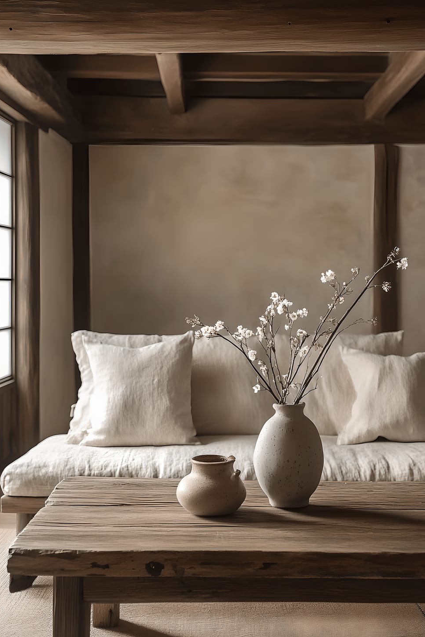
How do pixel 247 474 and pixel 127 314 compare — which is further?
pixel 127 314

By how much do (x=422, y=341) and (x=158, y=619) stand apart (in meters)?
2.98

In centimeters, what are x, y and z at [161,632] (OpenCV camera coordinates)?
(-17, 106, 199)

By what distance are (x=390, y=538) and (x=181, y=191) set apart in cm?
327

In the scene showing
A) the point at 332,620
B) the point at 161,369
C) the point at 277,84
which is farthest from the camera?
the point at 277,84

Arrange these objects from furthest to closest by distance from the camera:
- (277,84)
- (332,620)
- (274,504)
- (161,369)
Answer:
(277,84) > (161,369) > (332,620) > (274,504)

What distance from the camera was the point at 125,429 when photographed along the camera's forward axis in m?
2.57

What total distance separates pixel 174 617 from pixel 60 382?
2.22m

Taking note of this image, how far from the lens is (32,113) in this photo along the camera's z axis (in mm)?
3519

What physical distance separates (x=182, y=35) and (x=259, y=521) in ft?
6.06

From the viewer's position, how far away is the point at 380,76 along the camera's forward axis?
3814 mm

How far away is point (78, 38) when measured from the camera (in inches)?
92.4

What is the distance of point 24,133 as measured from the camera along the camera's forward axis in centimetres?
349

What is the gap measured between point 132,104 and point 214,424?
8.15 ft

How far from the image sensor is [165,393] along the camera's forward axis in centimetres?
264

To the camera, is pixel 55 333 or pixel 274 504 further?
pixel 55 333

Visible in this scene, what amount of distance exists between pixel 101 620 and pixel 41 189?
8.42 feet

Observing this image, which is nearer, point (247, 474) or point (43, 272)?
point (247, 474)

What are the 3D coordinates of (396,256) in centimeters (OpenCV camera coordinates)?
(133, -45, 426)

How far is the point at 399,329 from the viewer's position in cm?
431

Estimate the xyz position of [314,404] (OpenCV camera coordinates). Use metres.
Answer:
(0.49, 0.41, 2.85)

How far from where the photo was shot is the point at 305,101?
165 inches

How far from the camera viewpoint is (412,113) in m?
4.17
